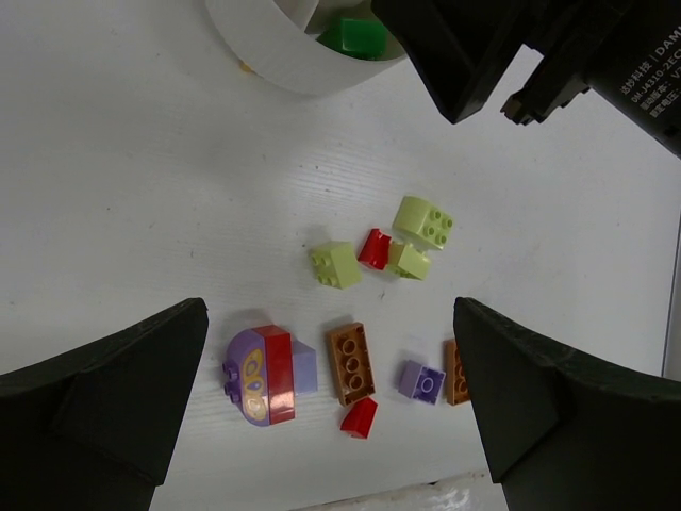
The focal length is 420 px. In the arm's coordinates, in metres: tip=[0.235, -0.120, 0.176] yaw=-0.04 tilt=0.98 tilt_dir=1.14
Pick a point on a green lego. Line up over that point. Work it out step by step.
Green lego: pixel (334, 261)
Going straight down, the gripper lands at: (217, 280)
Error right in the picture ≈ 0.080 m
Error up in the picture ≈ 0.013 m
Picture right, in the arm's axes = (cos(yaw), sin(yaw)) = (cos(-0.04), sin(-0.04)) = (0.999, -0.040)
Picture up, in the arm's axes = (-sin(yaw), cos(yaw)) = (0.040, 0.999)
Move = error right · picture right + error up · picture up = 0.080 · (0.999, -0.040) + 0.013 · (0.040, 0.999) = (0.080, 0.010) m
Target = tip + move = (0.235, -0.120) + (0.080, 0.010) = (0.315, -0.110) m
Distance to move = √(0.080² + 0.010²) = 0.081 m
Lined up to begin with (within 0.02 m)? 0.081 ≥ 0.02, so no
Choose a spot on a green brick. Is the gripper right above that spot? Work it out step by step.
Green brick: pixel (410, 263)
Going straight down, the gripper lands at: (217, 280)
Error right in the picture ≈ 0.151 m
Error up in the picture ≈ 0.011 m
Picture right, in the arm's axes = (cos(yaw), sin(yaw)) = (cos(-0.04), sin(-0.04)) = (0.999, -0.040)
Picture up, in the arm's axes = (-sin(yaw), cos(yaw)) = (0.040, 0.999)
Move = error right · picture right + error up · picture up = 0.151 · (0.999, -0.040) + 0.011 · (0.040, 0.999) = (0.151, 0.005) m
Target = tip + move = (0.235, -0.120) + (0.151, 0.005) = (0.386, -0.115) m
Distance to move = √(0.151² + 0.005²) = 0.151 m
Lined up (within 0.02 m)? 0.151 ≥ 0.02, so no
